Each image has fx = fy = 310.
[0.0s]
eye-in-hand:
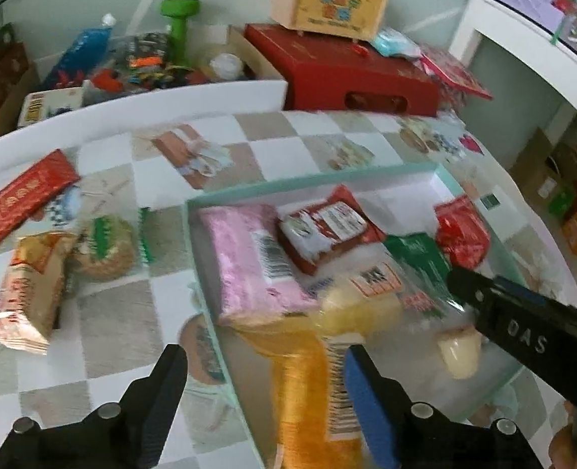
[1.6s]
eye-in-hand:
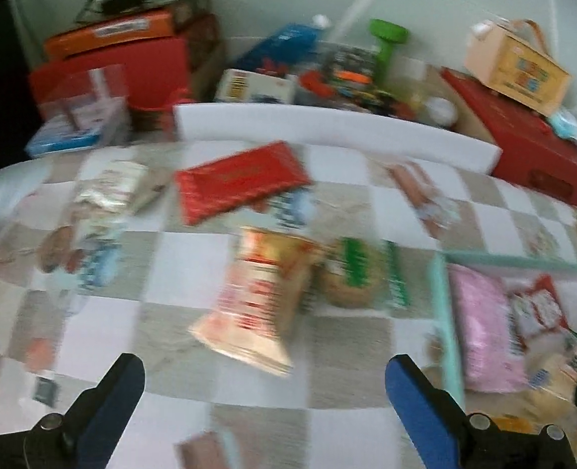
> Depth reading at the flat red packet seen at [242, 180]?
26.8 cm, roughly.
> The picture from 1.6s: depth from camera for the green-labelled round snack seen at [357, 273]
The camera is 21.0 cm from the green-labelled round snack seen at [357, 273].
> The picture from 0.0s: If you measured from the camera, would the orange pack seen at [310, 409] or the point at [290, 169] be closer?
Looks like the orange pack seen at [310, 409].
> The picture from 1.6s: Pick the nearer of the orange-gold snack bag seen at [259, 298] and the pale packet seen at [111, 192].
The closer one is the orange-gold snack bag.
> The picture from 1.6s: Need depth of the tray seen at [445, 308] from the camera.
Roughly 19.0 cm from the viewpoint.
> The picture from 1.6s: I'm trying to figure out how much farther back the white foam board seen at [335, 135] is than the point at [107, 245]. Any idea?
That's about 10.2 cm.
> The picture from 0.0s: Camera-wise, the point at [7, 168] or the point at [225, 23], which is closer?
The point at [7, 168], it seems.
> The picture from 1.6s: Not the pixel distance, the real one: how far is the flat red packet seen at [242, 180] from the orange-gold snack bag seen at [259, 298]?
About 12.9 cm apart.
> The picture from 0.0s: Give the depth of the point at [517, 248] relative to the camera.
29.9 cm from the camera.
